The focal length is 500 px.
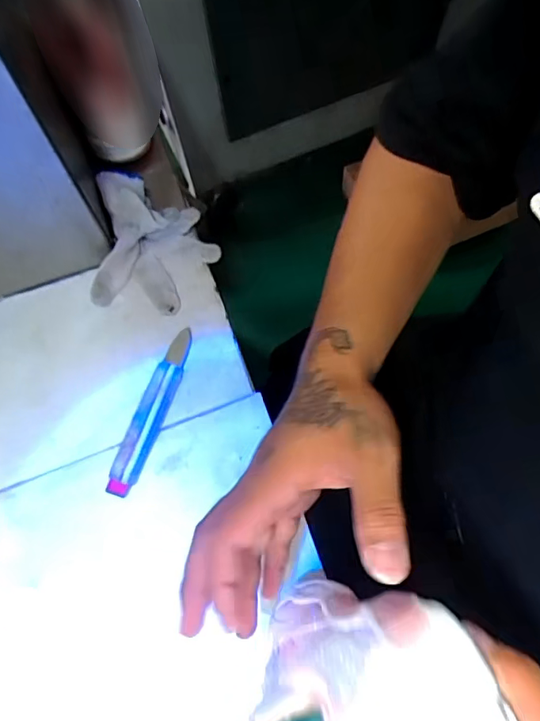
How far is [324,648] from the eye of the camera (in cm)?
26.3

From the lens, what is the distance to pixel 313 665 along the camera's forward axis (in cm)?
25.8

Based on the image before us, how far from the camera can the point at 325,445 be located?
0.887 ft

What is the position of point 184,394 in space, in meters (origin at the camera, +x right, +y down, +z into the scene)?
(-0.082, 0.033, 0.482)

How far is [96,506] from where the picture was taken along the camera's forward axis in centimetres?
45.2

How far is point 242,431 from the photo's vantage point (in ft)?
1.522

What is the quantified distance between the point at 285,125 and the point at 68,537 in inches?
43.49

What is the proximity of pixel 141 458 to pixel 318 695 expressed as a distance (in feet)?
0.873

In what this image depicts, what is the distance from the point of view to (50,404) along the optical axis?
48.6 centimetres

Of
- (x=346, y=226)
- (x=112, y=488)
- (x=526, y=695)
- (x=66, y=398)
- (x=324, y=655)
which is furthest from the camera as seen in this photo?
(x=66, y=398)

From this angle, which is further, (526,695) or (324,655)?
(324,655)

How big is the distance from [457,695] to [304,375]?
176 mm

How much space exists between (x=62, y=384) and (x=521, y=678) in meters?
0.431

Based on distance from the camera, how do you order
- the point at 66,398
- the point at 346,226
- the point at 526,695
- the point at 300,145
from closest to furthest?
the point at 526,695 → the point at 346,226 → the point at 66,398 → the point at 300,145

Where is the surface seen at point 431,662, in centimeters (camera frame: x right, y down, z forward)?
(7.2, 13.4, 22.4)

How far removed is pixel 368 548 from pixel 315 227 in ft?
4.259

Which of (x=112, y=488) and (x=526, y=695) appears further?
(x=112, y=488)

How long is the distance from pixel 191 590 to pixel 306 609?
76 mm

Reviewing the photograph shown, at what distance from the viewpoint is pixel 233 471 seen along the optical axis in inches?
17.82

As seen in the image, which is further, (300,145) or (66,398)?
(300,145)

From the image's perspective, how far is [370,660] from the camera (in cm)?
23.4

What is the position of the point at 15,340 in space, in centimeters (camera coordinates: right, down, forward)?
(-25.5, -2.0, 50.6)

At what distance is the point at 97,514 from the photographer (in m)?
0.451
